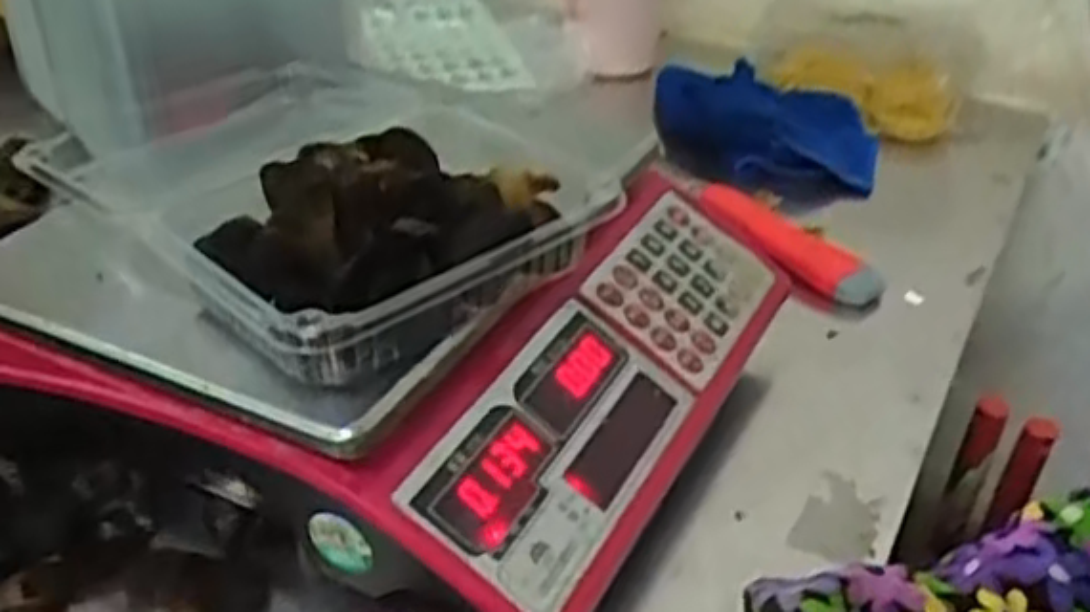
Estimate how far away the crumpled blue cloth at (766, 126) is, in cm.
87.5
